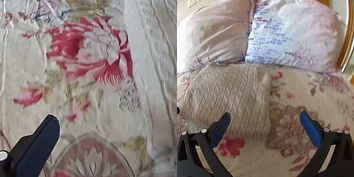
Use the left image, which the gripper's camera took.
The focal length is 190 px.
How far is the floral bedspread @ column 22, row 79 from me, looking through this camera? 7.8 inches
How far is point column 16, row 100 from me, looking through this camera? 7.2 inches
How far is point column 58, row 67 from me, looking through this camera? 7.9 inches
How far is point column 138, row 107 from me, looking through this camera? 6.6 inches
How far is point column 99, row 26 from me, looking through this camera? 9.2 inches
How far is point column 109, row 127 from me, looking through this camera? 6.4 inches
